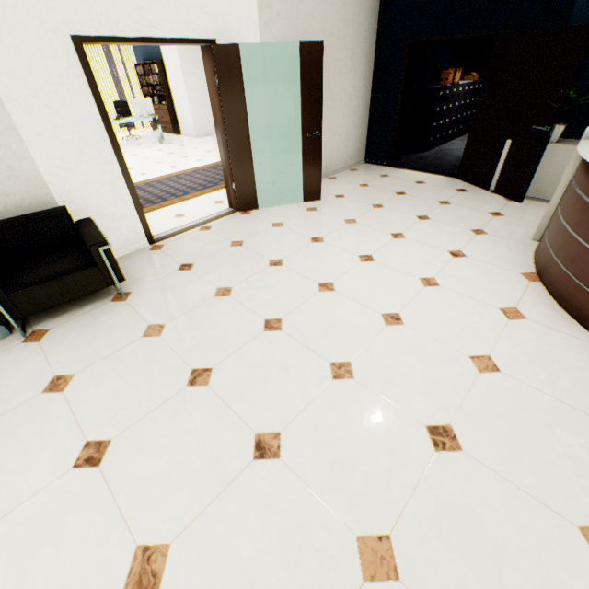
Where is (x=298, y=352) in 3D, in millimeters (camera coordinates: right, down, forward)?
(33, 467, 2352)

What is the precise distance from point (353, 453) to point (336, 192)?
4535 mm

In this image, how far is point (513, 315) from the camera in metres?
2.59

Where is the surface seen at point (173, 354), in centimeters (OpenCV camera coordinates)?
(-98, 49, 239)

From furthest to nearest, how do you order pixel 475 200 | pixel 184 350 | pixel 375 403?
pixel 475 200
pixel 184 350
pixel 375 403

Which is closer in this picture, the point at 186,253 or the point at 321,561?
the point at 321,561

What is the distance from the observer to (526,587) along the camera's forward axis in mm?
1260

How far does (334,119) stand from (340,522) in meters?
6.08

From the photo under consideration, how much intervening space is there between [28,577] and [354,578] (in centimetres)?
149

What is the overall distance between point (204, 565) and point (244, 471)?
16.4 inches

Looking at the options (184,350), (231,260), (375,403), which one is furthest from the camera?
(231,260)

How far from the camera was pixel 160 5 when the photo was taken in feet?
10.0

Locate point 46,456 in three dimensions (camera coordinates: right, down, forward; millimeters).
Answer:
(-1500, 982, 1781)

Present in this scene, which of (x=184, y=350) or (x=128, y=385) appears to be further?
(x=184, y=350)

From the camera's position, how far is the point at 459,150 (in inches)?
292

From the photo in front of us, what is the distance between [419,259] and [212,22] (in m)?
3.69

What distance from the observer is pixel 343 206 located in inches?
188

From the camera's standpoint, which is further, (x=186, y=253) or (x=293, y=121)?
(x=293, y=121)

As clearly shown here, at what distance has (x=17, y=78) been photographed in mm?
2553

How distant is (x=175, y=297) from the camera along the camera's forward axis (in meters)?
3.00

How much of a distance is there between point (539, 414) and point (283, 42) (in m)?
5.24

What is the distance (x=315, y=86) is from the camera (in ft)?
13.2

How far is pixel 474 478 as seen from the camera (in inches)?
62.9
